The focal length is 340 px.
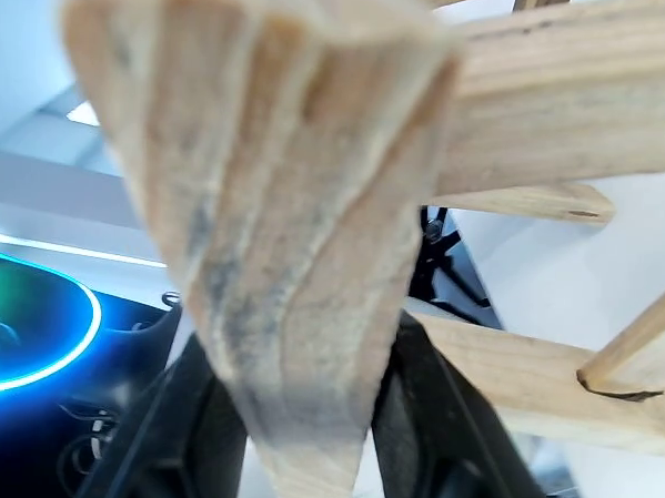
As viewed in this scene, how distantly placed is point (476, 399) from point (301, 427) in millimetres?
35

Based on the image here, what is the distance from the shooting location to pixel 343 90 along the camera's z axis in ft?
0.136

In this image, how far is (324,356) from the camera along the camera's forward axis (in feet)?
0.191

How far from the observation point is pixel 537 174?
0.063 m

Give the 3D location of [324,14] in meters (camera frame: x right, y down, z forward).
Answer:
(-0.001, -0.026, 0.040)

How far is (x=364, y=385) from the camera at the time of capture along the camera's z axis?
62 mm

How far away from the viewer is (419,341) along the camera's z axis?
67 mm

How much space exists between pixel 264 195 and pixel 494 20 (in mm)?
49

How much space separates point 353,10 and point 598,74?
0.124ft

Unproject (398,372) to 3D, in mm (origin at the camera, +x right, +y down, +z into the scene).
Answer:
(12, 23, 61)

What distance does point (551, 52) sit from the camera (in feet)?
0.174

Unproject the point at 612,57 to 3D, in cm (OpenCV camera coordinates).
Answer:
(4.1, -2.8, 5.2)

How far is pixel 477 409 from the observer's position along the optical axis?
60 mm

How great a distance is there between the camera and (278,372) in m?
0.059

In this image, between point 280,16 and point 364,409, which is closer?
point 280,16

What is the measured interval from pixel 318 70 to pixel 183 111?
0.057 feet

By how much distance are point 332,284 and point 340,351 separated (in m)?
0.013

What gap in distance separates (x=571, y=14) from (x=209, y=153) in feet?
0.201

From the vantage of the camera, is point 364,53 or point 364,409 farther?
point 364,409

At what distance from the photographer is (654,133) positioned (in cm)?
5.7
